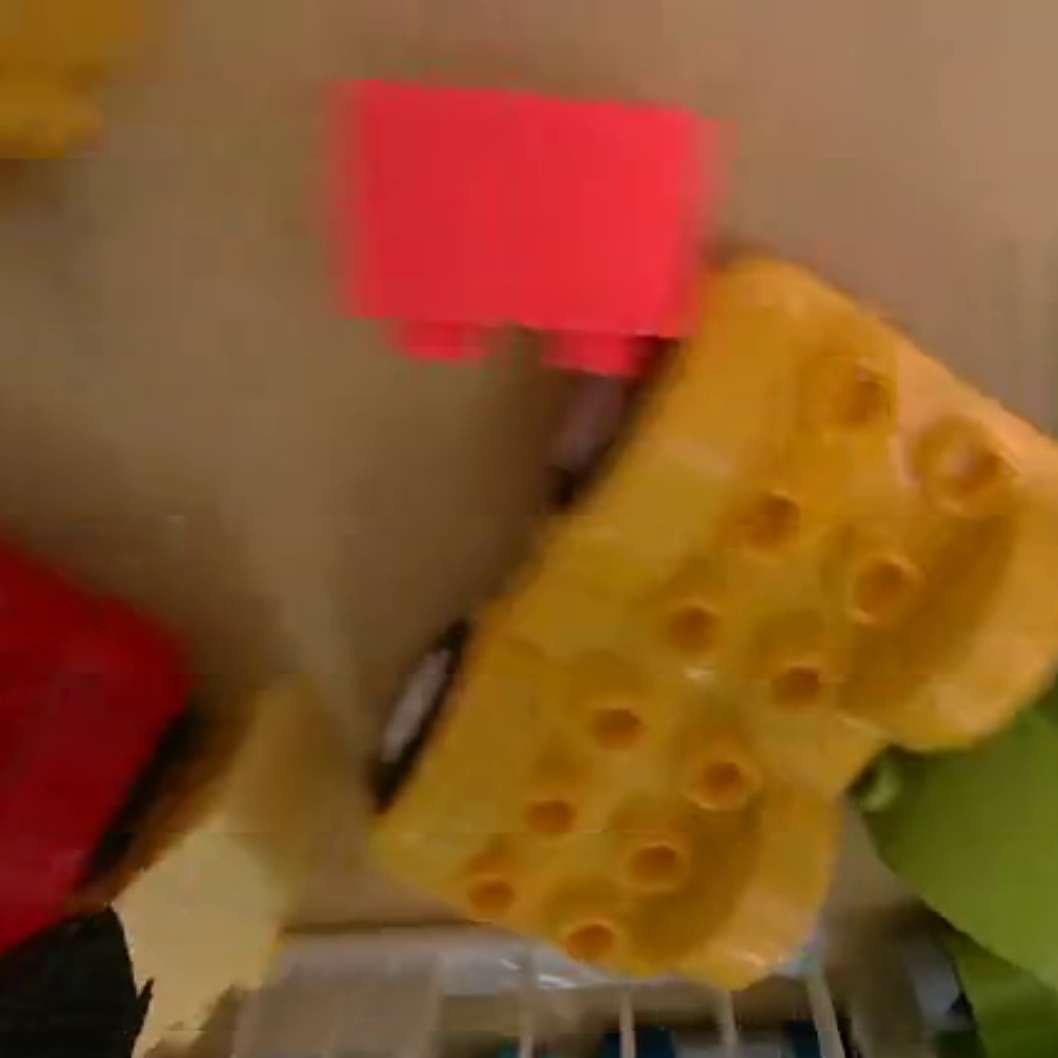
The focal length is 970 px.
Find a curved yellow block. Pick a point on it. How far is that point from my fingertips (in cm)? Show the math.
Where the fingertips would meet: at (605, 955), depth ≈ 9.5 cm
Curved yellow block: at (823, 563), depth ≈ 11.1 cm
Ahead = object depth − fingertip depth = 11.1 − 9.5 = 1.6 cm
Right of the fingertips ≈ 2.5 cm
Down from the fingertips ≈ -3.9 cm
Distance = √(ahead² + right² + down²) = √(1.6² + 2.5² + (-3.9)²) = 4.9 cm
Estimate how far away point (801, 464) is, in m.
0.106
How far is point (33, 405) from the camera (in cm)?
12.6
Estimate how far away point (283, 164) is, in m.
0.113
